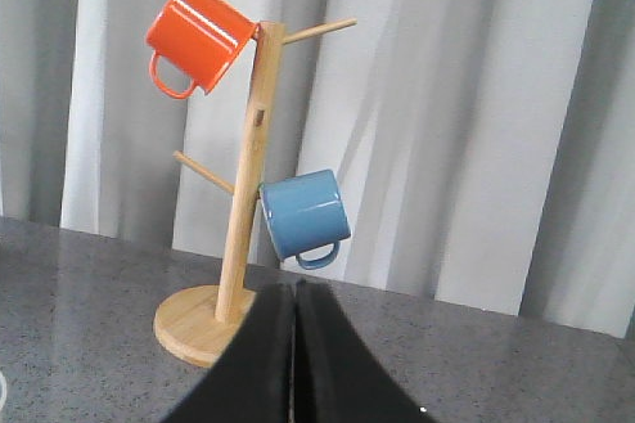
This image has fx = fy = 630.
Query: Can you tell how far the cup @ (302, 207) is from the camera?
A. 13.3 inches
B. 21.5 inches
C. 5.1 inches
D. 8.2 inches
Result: B.
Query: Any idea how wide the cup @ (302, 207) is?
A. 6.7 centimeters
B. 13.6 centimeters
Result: A.
